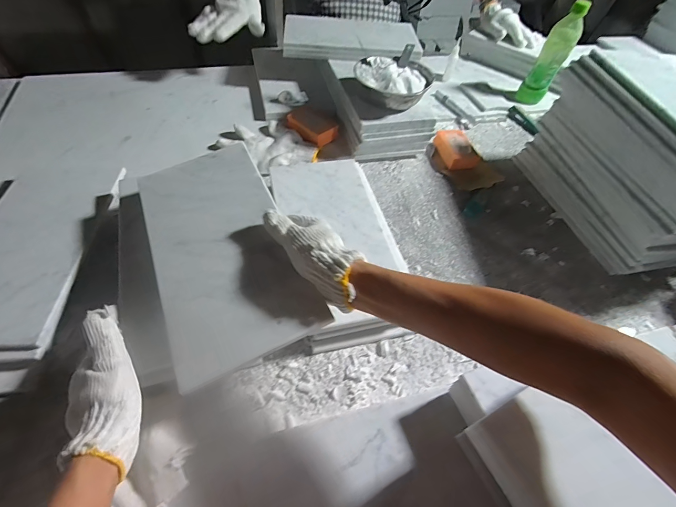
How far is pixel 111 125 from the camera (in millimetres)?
651

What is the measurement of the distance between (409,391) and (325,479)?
0.14 metres

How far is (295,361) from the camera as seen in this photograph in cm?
42.2

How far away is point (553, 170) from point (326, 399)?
1.908 feet

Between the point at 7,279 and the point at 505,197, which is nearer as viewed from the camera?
the point at 7,279

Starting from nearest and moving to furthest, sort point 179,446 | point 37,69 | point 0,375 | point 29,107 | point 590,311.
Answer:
point 179,446, point 0,375, point 590,311, point 29,107, point 37,69

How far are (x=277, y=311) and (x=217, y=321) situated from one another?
0.196 ft

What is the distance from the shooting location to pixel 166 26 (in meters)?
1.46

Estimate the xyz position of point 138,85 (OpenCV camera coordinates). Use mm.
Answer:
(-453, -380, 749)

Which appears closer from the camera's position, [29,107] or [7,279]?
[7,279]

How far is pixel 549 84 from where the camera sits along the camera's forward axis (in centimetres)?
84.6

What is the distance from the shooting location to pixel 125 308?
14.62 inches

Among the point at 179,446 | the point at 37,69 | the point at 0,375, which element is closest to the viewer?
the point at 179,446

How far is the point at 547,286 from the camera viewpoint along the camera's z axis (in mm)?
514

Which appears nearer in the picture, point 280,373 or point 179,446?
point 179,446

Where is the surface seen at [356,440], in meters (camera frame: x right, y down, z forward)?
(0.020, 0.204, 0.363)

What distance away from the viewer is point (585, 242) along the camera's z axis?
581 millimetres

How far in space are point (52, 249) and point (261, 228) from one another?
307 mm

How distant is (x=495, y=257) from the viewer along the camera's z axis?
1.791 feet

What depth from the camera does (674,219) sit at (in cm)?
43.7

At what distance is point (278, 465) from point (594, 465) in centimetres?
28.2

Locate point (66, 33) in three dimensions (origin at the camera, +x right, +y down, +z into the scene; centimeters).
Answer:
(-118.6, -95.9, 143.6)

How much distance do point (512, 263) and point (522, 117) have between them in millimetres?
478
